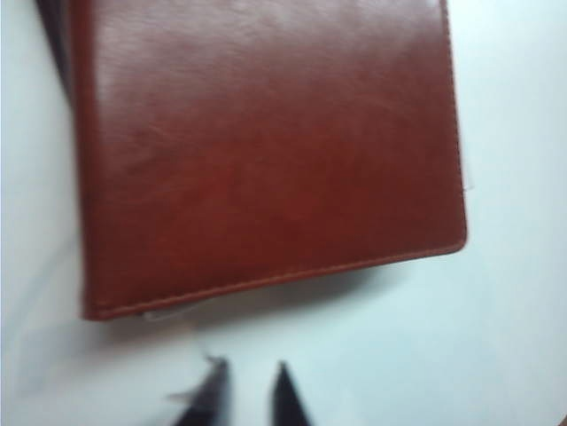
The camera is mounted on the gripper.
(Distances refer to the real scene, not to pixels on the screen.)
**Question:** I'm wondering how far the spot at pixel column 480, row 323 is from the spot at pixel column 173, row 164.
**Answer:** approx 21.8 cm

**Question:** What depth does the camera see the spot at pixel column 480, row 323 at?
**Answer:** 24.8 cm from the camera.

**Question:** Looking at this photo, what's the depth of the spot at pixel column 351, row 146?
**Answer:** Estimated at 14.3 cm.

